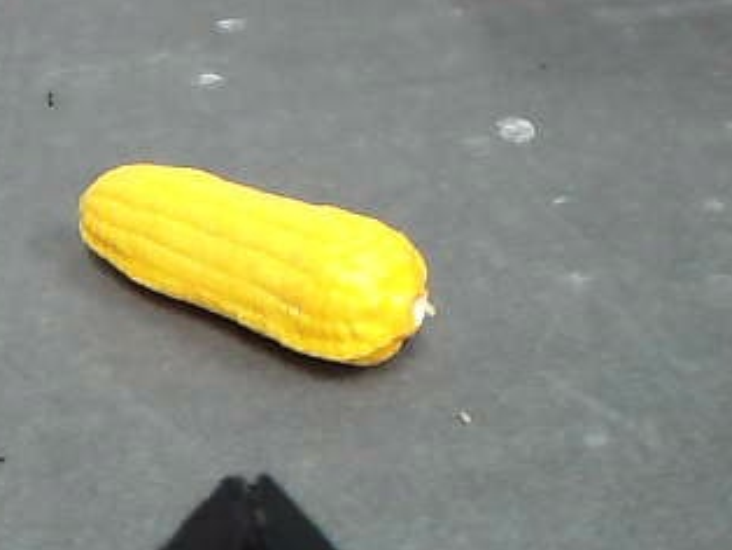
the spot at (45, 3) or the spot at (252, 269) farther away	The spot at (45, 3)
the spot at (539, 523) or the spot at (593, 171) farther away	The spot at (593, 171)
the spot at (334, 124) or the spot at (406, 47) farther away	The spot at (406, 47)
